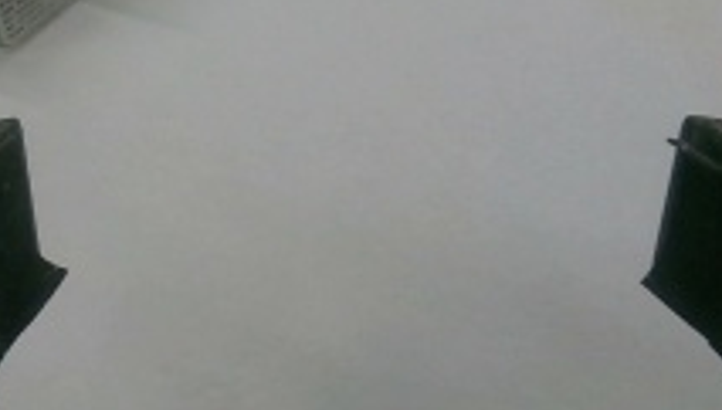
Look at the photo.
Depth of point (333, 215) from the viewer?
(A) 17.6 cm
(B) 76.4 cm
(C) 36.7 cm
A
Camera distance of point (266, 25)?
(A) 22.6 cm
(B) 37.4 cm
A
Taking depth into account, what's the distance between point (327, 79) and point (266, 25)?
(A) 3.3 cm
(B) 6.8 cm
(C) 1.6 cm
A
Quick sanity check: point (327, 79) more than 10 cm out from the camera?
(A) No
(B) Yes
B
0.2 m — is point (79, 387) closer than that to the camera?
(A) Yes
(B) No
A
